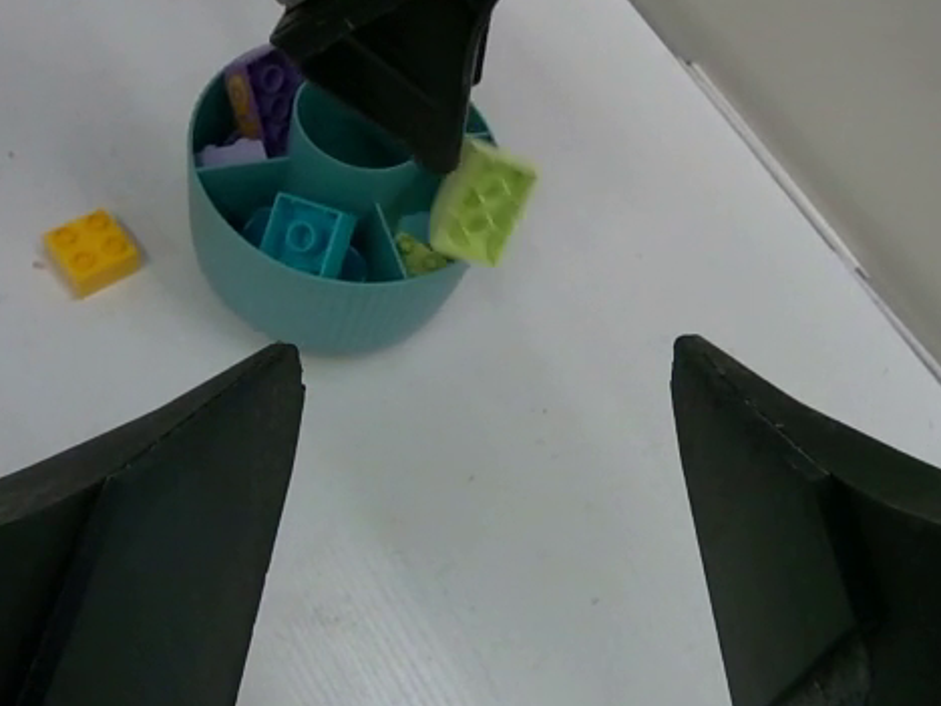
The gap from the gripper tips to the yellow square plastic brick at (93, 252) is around 31.1 cm.
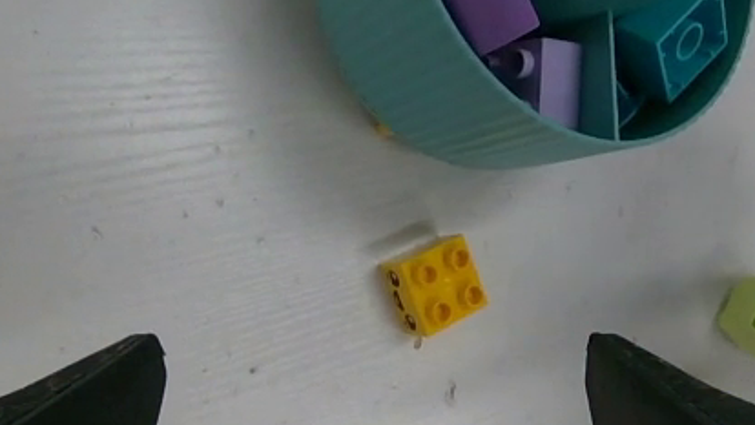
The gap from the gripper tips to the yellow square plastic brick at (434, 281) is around 13.0 cm.
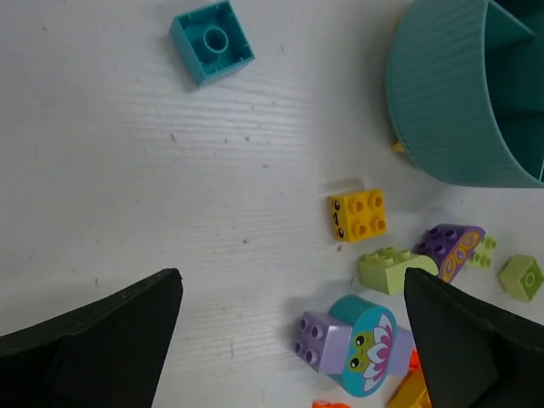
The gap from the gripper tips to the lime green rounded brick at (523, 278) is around 28.8 cm.
